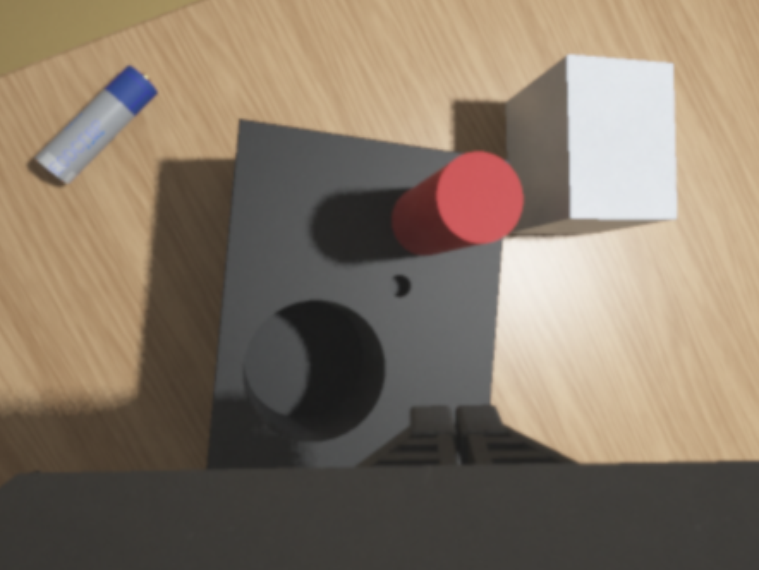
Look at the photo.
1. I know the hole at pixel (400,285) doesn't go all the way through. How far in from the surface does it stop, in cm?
0.7 centimeters.
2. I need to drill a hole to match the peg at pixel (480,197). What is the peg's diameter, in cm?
2.4 centimeters.
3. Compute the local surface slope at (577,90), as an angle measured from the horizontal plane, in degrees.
1 deg.
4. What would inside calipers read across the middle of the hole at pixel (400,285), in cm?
0.8 centimeters.
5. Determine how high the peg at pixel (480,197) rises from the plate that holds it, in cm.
5.2 centimeters.
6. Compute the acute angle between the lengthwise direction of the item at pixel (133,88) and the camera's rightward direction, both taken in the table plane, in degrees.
50 deg.
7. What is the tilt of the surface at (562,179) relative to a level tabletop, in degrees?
88 deg.
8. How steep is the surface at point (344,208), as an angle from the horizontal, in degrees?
0 deg.
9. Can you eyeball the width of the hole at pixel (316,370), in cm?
4.8 centimeters.
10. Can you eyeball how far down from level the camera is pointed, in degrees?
78 deg.
